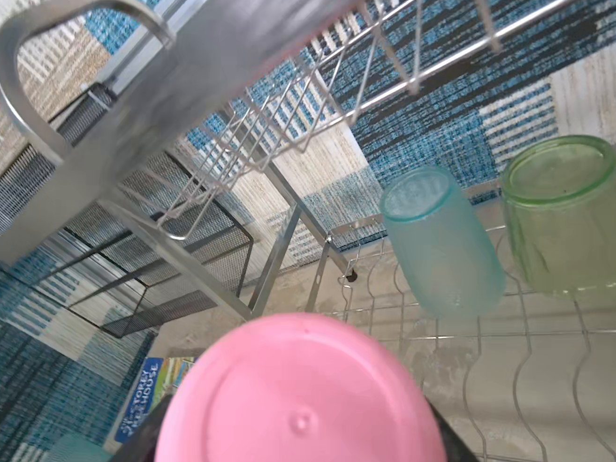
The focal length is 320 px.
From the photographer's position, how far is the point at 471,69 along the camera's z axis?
36.7 cm

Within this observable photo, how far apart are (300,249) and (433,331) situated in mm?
277

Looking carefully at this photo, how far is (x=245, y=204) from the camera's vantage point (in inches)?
21.07

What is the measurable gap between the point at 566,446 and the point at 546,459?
0.057 ft

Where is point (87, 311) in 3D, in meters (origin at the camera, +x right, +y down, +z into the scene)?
(-0.488, 0.166, 0.670)

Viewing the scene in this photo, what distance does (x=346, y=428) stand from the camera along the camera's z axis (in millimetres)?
63

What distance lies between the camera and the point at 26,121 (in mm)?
179

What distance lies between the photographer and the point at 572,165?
8.64 inches

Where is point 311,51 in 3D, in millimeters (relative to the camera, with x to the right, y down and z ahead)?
(3, -196, 375)

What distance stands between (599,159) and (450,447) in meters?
0.223

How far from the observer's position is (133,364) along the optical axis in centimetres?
71.5

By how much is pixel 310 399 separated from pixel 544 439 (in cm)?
28.0

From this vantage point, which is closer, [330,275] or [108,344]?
[330,275]

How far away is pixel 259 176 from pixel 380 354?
0.443 meters

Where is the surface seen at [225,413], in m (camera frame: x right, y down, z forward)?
(-0.017, 0.035, 0.064)

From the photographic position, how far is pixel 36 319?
1.922 ft

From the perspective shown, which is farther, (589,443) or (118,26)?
(118,26)

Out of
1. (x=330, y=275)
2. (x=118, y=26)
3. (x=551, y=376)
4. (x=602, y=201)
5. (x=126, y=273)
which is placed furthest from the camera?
(x=126, y=273)

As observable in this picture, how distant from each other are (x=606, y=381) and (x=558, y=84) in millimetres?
284

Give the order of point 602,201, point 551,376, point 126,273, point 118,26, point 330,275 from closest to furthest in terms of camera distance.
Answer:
point 602,201, point 551,376, point 118,26, point 330,275, point 126,273

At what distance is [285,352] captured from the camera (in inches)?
2.97

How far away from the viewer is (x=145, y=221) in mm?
227

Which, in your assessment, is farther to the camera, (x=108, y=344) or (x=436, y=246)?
(x=108, y=344)
